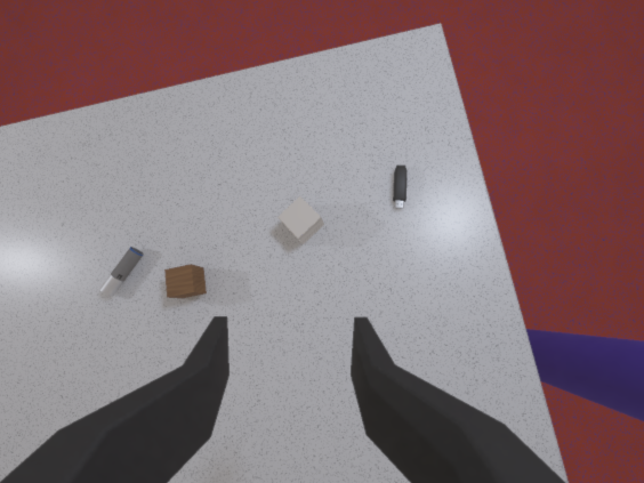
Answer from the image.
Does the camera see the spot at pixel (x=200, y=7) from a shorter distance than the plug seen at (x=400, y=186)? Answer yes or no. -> No
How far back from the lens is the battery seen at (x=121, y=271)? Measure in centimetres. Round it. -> About 33 cm
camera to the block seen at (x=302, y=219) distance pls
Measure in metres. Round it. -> About 0.30 m
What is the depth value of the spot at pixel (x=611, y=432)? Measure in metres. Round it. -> About 0.97 m
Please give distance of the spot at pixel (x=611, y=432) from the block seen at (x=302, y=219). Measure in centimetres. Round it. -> About 118 cm
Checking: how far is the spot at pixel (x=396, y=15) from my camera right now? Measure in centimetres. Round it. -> About 131 cm
